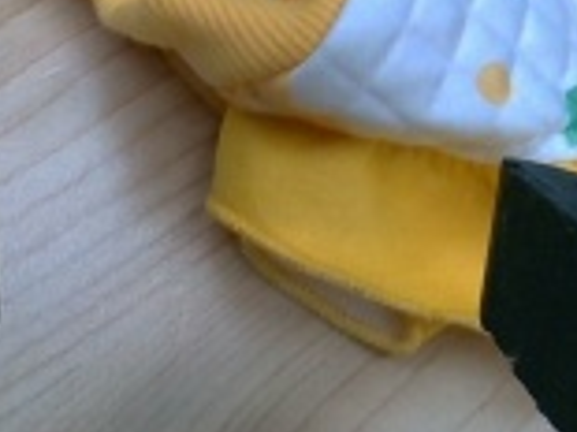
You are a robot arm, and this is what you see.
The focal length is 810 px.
Can you tell how far the point at (400, 121) is from the camera?
A. 2.6 inches B. 9.9 inches C. 5.1 inches
C. 5.1 inches
what depth is the point at (437, 385) at
A. 0.6 inches B. 2.8 inches C. 1.3 inches D. 5.8 inches
D. 5.8 inches
Please estimate how far the point at (396, 370) lies from the point at (437, 385).
0.3 inches
Camera distance of the point at (396, 370)?
A. 5.8 inches B. 12.4 inches
A. 5.8 inches
